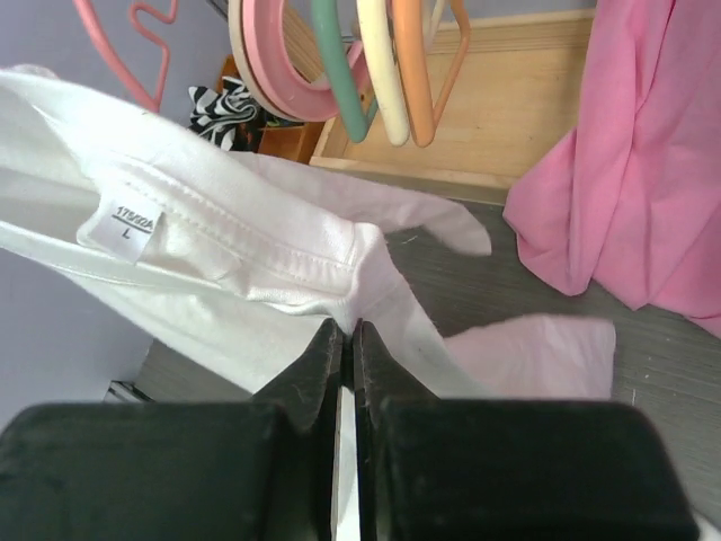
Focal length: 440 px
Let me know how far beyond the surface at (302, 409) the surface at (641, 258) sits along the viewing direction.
14.0 inches
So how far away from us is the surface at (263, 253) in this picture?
5.8 inches
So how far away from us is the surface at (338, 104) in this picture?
7.9 inches
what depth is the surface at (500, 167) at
22.1 inches
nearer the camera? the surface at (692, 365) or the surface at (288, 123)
the surface at (692, 365)
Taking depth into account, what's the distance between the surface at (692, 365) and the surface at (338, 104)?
16.7 inches
